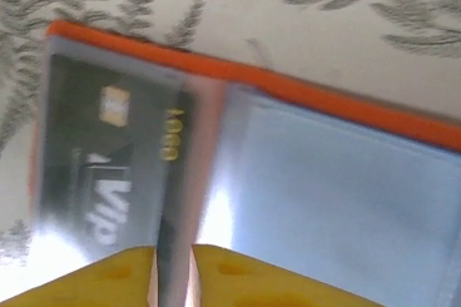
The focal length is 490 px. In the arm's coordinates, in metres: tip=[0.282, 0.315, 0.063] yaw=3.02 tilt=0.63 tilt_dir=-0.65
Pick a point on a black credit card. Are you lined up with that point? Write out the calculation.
Black credit card: pixel (95, 158)
Spot straight below the gripper: (258, 197)
Gap right in the picture ≈ -0.054 m
Gap up in the picture ≈ 0.003 m
Picture right, in the arm's axes = (cos(yaw), sin(yaw)) = (cos(3.02), sin(3.02)) = (-0.993, 0.121)
Picture up, in the arm's axes = (-sin(yaw), cos(yaw)) = (-0.121, -0.993)
Move = gap right × picture right + gap up × picture up = -0.054 × (-0.993, 0.121) + 0.003 × (-0.121, -0.993) = (0.053, -0.010) m
Target = tip + move = (0.282, 0.315) + (0.053, -0.010) = (0.335, 0.305) m
Distance to move = √(0.053² + (-0.010)²) = 0.054 m
Lined up (within 0.02 m)? 0.054 ≥ 0.02, so no
